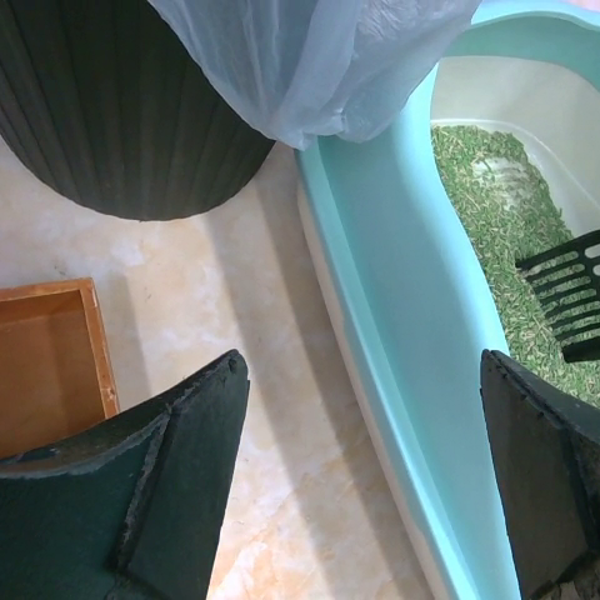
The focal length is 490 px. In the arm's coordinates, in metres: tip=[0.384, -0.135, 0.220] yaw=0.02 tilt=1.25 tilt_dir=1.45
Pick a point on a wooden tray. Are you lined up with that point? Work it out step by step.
Wooden tray: pixel (34, 375)
Where the gripper would land if lowered vertically: (257, 426)
Gap right in the picture ≈ -0.133 m
Gap up in the picture ≈ 0.023 m
Picture right, in the arm's axes = (cos(yaw), sin(yaw)) = (cos(0.02), sin(0.02)) = (1.000, 0.020)
Picture up, in the arm's axes = (-sin(yaw), cos(yaw)) = (-0.020, 1.000)
Move = gap right * picture right + gap up * picture up = -0.133 * (1.000, 0.020) + 0.023 * (-0.020, 1.000) = (-0.133, 0.020) m
Target = tip + move = (0.384, -0.135) + (-0.133, 0.020) = (0.251, -0.115) m
Distance to move = sqrt((-0.133)^2 + 0.020^2) = 0.134 m
Lined up (within 0.02 m)? 0.134 >= 0.02, so no
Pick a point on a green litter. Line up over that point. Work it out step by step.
Green litter: pixel (498, 193)
Where the gripper would land if lowered vertically: (257, 426)
Gap right in the picture ≈ 0.212 m
Gap up in the picture ≈ 0.225 m
Picture right, in the arm's axes = (cos(yaw), sin(yaw)) = (cos(0.02), sin(0.02)) = (1.000, 0.020)
Picture up, in the arm's axes = (-sin(yaw), cos(yaw)) = (-0.020, 1.000)
Move = gap right * picture right + gap up * picture up = 0.212 * (1.000, 0.020) + 0.225 * (-0.020, 1.000) = (0.207, 0.229) m
Target = tip + move = (0.384, -0.135) + (0.207, 0.229) = (0.591, 0.094) m
Distance to move = sqrt(0.207^2 + 0.229^2) = 0.309 m
Lined up to begin with (within 0.02 m)? 0.309 >= 0.02, so no
